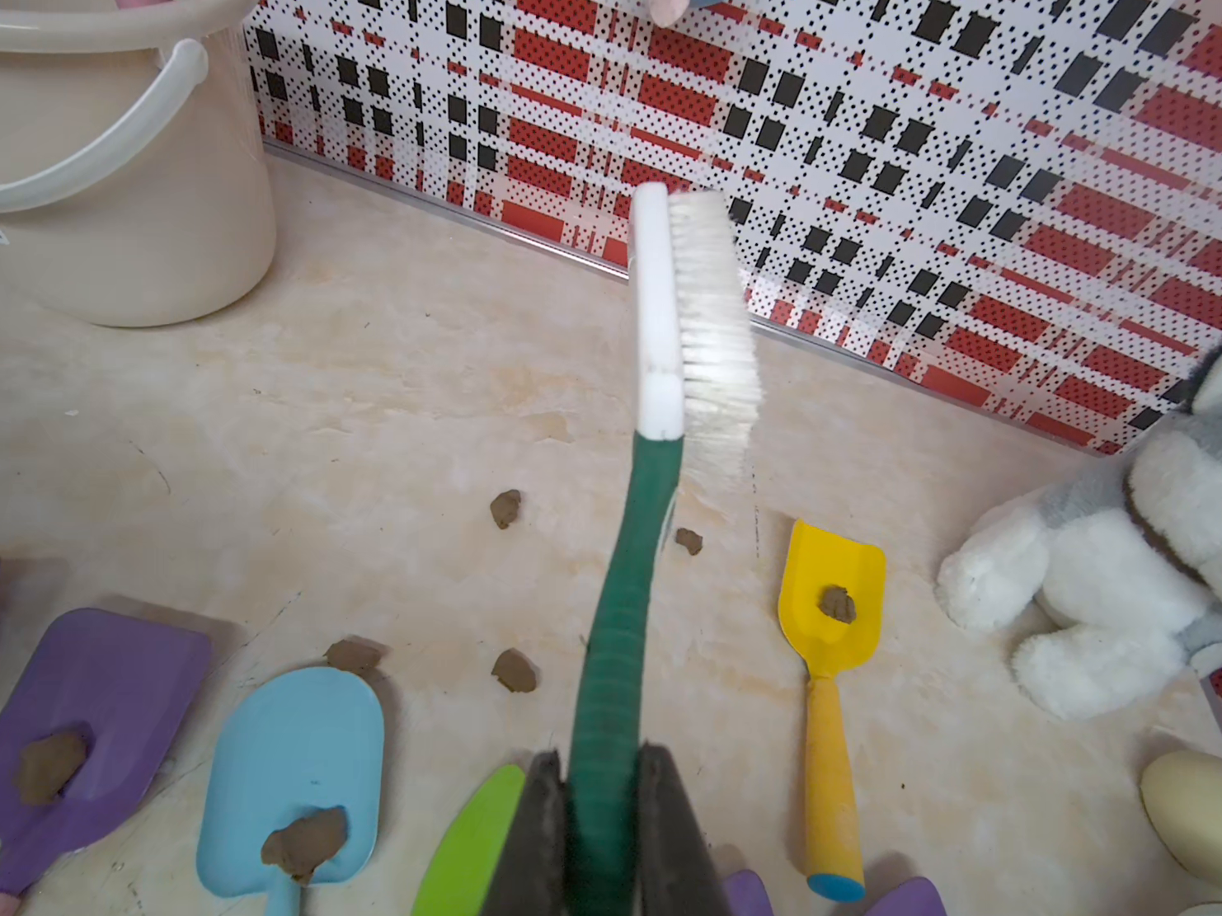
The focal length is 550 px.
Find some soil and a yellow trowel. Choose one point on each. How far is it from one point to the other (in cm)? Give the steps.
Soil: at (313, 837), depth ~ 23.7 cm
Yellow trowel: at (835, 573), depth ~ 37.6 cm
Gap across the image ~ 29.5 cm
Depth gap = 37.6 - 23.7 = 13.9 cm
Total distance = sqrt(gap across the image**2 + depth gap**2) = sqrt(29.5**2 + 13.9**2) = 32.6 cm
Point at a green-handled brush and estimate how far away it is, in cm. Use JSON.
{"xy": [698, 353], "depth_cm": 12.9}
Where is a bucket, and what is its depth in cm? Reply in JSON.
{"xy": [82, 102], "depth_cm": 26.8}
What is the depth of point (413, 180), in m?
0.596
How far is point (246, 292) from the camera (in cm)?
41.6
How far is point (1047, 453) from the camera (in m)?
0.530
